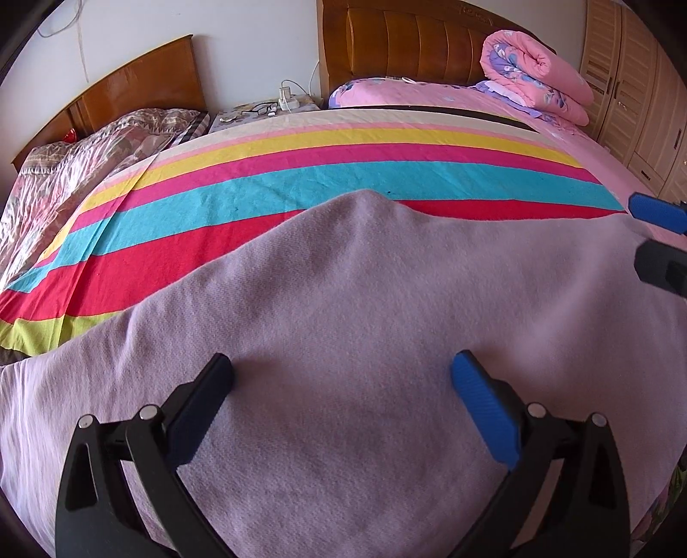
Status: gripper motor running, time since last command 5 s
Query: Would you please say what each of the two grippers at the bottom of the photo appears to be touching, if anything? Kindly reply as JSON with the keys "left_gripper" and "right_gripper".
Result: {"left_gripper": "plain light purple-grey fabric", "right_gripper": "plain light purple-grey fabric"}
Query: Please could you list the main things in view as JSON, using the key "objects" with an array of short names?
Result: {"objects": ["light purple-grey fabric", "multicoloured striped fabric", "wooden headboards", "rolled pink bedding", "patterned bedding", "wooden wardrobe", "white wall", "cables", "black and blue grippers"]}
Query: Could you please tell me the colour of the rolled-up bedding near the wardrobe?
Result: The rolled-up bedding is mostly pink.
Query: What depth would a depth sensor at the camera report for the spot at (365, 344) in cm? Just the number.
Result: 9.9
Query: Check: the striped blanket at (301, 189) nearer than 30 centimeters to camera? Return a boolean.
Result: true
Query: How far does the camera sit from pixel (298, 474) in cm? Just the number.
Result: 7.3
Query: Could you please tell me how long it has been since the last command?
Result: 5 seconds
